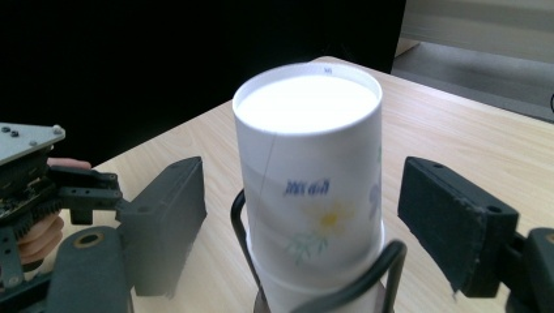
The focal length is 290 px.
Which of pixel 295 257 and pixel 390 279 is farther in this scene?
pixel 390 279

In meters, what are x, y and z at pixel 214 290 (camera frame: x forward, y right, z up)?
(0.255, -0.055, -0.121)

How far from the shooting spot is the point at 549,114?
1.274 metres

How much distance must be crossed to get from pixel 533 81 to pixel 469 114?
1.573m

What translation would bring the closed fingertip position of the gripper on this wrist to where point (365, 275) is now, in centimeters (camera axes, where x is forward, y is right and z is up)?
(0.3, 2.7, -4.3)

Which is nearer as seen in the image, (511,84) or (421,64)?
(511,84)

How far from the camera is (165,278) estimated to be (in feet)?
0.226

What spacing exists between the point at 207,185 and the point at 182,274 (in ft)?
0.382

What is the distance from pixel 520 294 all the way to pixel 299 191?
0.063 meters

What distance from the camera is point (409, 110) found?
0.411 metres

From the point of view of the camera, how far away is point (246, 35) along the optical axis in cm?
78.0

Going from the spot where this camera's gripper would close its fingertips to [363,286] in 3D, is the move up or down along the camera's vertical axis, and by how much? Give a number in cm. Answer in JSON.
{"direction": "down", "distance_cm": 4.6}

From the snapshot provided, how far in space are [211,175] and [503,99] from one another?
5.359ft

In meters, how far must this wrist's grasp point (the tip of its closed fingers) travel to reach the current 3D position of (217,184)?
0.261

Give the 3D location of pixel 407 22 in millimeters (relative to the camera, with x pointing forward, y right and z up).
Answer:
(1574, 728, 745)

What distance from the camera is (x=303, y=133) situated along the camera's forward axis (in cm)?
9.3

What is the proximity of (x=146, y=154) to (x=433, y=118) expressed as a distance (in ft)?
1.375

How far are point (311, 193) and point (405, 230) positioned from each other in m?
0.208

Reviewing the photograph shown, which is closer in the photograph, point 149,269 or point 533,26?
point 149,269

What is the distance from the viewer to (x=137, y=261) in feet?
0.220

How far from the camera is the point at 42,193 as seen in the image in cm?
22.8

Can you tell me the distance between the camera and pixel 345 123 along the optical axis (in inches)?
3.72

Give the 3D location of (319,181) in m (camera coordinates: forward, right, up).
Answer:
(0.101, 0.015, -0.009)

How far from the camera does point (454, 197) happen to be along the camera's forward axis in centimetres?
7.4

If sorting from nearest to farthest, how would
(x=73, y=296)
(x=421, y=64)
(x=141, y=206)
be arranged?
1. (x=73, y=296)
2. (x=141, y=206)
3. (x=421, y=64)

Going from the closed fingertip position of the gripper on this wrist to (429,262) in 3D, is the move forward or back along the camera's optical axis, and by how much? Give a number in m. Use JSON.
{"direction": "forward", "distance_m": 0.130}

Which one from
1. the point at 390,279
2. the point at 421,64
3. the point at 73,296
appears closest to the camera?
the point at 73,296
